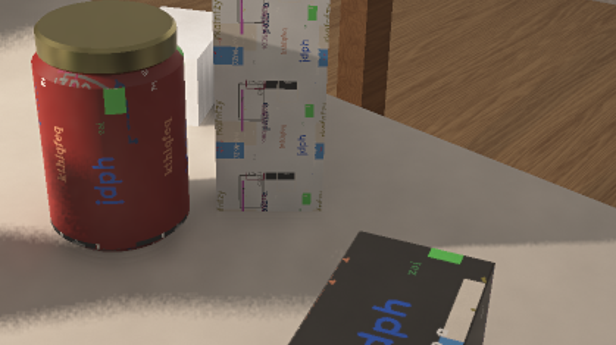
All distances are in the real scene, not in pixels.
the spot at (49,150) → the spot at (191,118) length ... 166 mm
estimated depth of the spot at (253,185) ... 561 mm
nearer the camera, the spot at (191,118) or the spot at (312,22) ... The spot at (312,22)
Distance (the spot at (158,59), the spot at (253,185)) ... 110 mm
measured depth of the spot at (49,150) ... 508 mm
